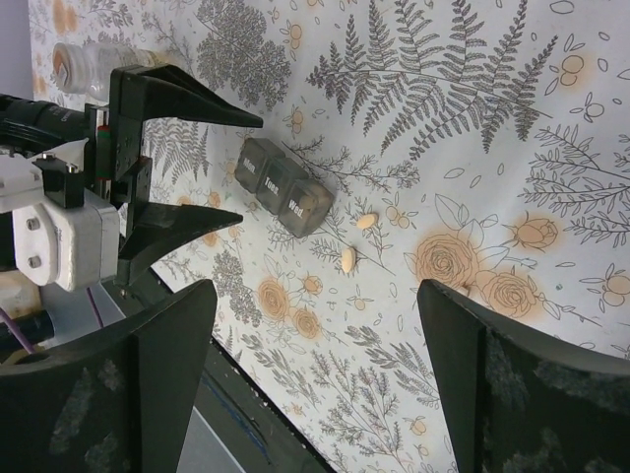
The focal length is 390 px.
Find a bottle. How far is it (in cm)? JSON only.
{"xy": [82, 68], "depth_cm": 32.0}
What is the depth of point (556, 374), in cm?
6.4
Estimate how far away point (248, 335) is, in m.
0.397
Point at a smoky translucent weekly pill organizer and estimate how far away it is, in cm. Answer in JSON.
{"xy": [283, 187], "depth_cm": 28.9}
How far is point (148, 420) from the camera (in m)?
0.094
